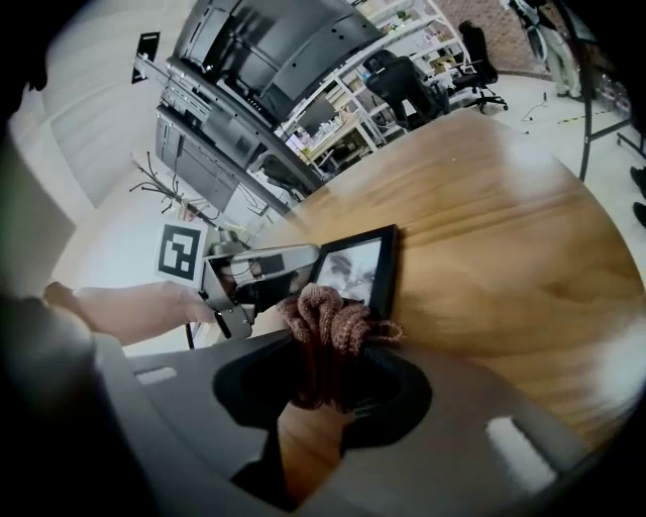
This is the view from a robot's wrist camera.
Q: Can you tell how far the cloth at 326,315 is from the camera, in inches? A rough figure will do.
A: 4 in
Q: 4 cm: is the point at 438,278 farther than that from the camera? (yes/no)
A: yes
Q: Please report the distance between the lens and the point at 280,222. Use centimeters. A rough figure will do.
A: 61 cm
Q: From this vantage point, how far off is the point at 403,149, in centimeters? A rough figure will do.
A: 25 cm
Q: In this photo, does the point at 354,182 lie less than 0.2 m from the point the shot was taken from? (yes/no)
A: no
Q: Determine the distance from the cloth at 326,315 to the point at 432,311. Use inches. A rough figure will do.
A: 3 in
